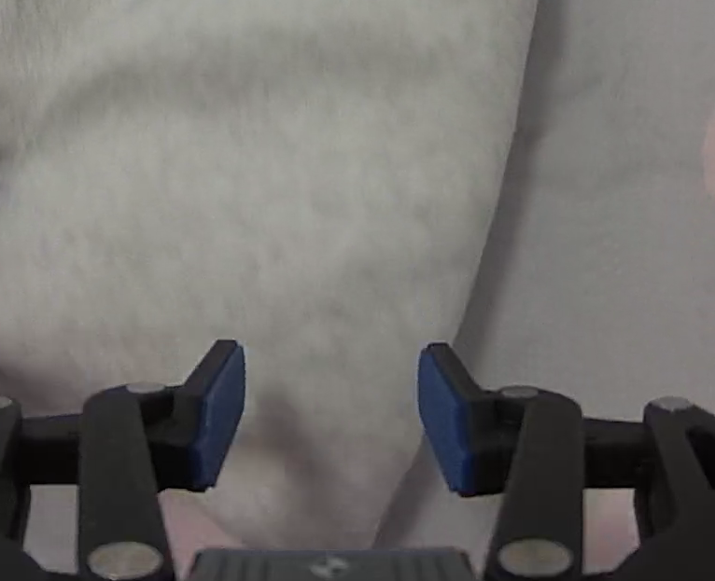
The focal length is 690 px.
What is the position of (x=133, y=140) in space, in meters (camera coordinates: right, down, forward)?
(-0.080, -0.052, 0.238)

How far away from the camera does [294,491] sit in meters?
0.209

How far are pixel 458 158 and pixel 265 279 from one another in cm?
7.0

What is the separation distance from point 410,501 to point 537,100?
0.156 meters

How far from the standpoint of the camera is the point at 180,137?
0.233 meters

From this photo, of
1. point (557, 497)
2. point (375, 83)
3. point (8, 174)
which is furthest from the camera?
point (8, 174)

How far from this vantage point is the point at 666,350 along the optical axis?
0.224m

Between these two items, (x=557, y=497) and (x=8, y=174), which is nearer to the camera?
(x=557, y=497)

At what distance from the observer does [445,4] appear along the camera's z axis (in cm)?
22.1

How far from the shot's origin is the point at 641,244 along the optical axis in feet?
0.774

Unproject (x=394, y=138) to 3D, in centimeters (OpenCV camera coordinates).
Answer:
(1.2, -4.7, 21.6)

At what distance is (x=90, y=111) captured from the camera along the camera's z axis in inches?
9.71

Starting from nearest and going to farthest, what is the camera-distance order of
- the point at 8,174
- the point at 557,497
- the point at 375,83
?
the point at 557,497
the point at 375,83
the point at 8,174

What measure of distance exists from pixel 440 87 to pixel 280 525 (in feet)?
0.483

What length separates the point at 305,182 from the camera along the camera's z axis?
218 millimetres

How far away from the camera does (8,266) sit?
0.240 m

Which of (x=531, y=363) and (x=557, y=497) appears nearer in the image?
(x=557, y=497)

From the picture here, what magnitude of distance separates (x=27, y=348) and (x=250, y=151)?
107 mm

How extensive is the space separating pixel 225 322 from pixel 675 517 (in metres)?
0.165

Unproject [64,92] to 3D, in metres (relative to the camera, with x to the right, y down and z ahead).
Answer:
(-0.115, -0.075, 0.251)

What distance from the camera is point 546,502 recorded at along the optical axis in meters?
0.071
